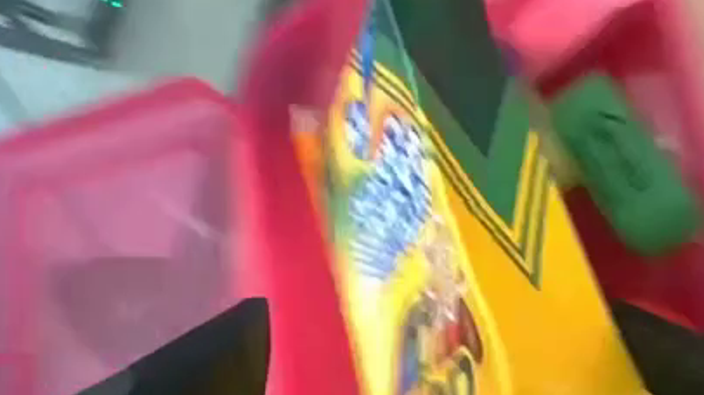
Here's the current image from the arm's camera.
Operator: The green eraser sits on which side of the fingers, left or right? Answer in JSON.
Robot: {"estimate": "right"}
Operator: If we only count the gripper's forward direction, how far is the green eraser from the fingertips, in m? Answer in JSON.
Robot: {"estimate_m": 0.039}
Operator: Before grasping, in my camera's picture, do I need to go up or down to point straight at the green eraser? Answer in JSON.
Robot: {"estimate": "up"}
